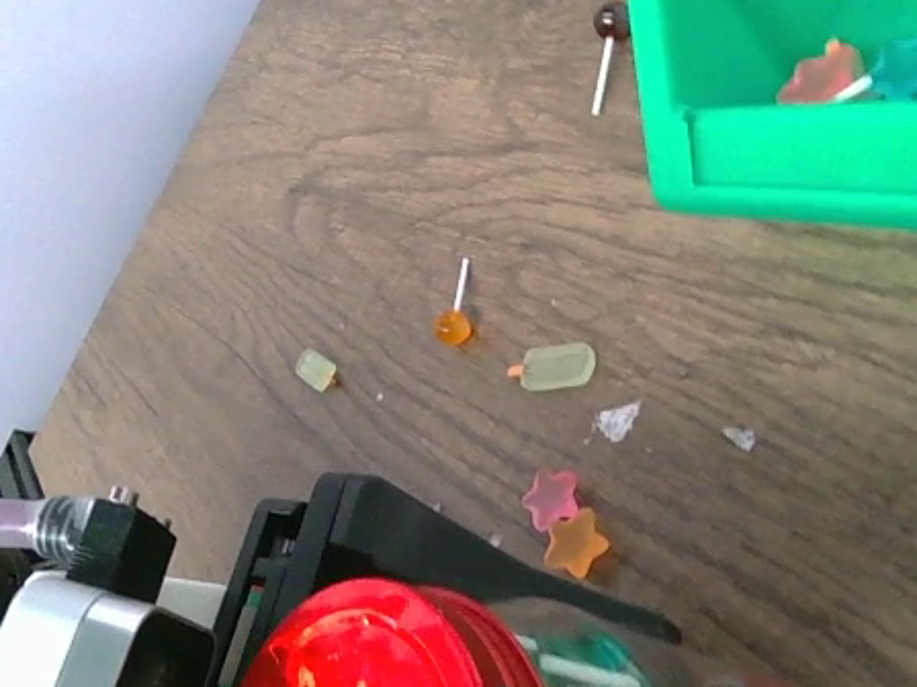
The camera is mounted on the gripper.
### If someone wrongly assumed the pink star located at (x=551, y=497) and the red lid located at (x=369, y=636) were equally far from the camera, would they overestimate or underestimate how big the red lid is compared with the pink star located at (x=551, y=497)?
overestimate

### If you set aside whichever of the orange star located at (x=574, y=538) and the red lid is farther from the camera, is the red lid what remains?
yes

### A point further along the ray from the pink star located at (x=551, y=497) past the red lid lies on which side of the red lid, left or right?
left

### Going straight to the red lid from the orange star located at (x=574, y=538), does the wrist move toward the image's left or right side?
left

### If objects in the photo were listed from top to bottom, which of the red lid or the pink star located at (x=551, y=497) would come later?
the red lid

